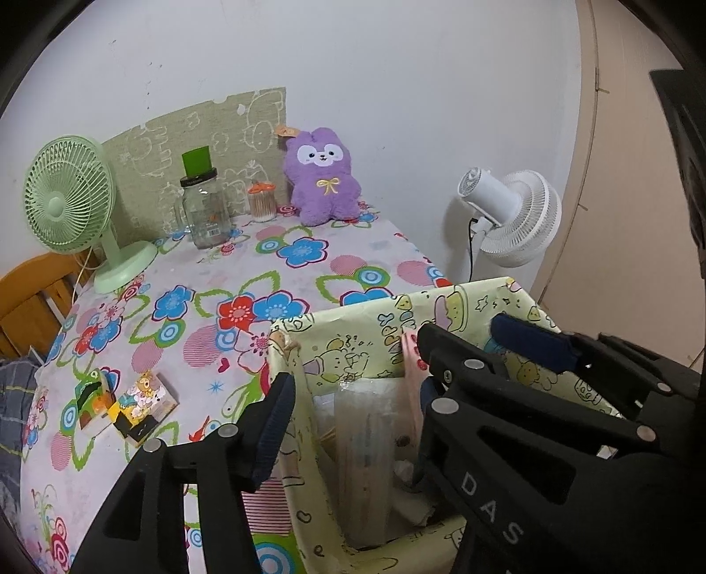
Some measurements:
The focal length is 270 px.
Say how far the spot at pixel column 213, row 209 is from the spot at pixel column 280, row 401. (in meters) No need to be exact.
0.43 m
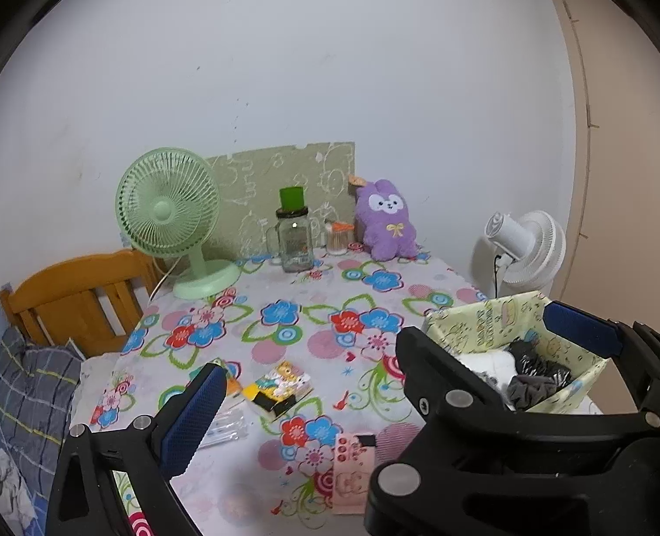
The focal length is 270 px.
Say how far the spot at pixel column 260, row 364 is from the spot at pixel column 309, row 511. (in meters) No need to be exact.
0.22 m
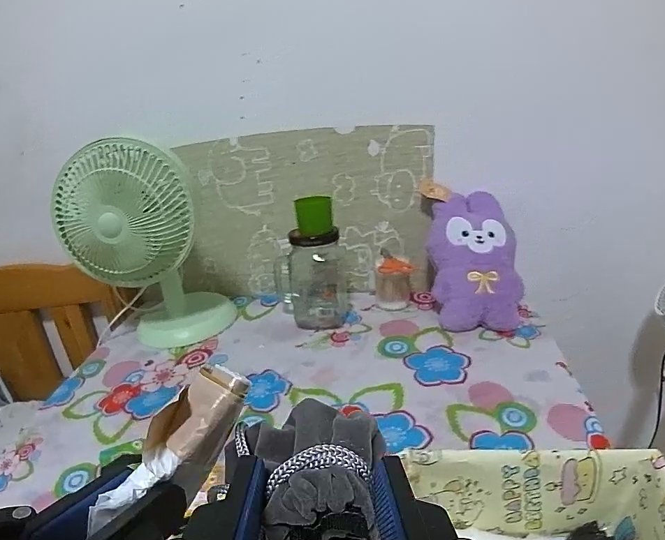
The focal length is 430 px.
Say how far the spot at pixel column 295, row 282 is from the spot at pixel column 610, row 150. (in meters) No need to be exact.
0.57 m
